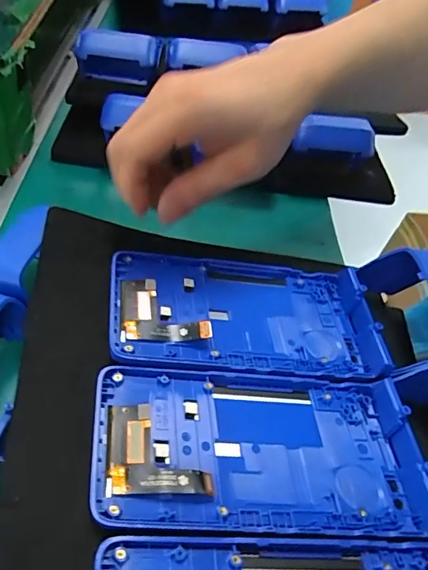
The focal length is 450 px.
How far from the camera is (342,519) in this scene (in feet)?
0.75

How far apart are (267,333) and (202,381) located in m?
0.06

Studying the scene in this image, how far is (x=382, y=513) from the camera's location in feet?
0.77

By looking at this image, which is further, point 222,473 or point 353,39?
point 353,39

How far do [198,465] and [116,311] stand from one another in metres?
0.10

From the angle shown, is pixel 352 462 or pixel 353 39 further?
pixel 353 39

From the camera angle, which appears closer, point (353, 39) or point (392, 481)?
point (392, 481)

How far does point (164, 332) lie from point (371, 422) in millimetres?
127

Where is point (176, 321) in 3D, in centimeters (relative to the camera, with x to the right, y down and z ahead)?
(-2.5, 2.2, 27.2)

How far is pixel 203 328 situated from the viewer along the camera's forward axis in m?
0.27

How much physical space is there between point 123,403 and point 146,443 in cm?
2.5

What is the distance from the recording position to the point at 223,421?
0.810 feet

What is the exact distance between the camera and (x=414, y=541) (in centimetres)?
22.9

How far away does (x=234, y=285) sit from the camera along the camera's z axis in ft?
1.01

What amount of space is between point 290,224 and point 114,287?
23.0cm

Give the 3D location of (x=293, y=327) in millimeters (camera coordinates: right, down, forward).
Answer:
(48, 28, 301)

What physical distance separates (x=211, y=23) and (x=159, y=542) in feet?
2.40

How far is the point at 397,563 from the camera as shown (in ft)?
0.73

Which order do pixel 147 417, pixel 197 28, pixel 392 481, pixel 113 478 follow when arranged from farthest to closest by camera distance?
pixel 197 28 → pixel 392 481 → pixel 147 417 → pixel 113 478

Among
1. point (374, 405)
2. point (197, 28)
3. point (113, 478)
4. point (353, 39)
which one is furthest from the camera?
point (197, 28)

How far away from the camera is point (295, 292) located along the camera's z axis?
32.1 cm

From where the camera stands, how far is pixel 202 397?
249 millimetres

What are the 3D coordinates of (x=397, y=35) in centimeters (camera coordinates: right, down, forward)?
(11.7, -16.4, 32.4)
